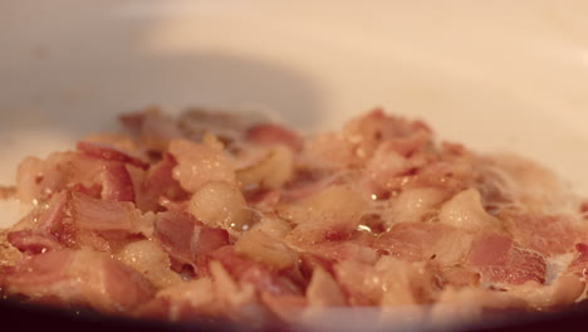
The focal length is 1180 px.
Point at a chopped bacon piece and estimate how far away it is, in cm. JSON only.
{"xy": [424, 242], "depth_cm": 25.1}
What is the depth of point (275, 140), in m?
0.30
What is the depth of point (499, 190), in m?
0.28
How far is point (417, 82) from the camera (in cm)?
33.2
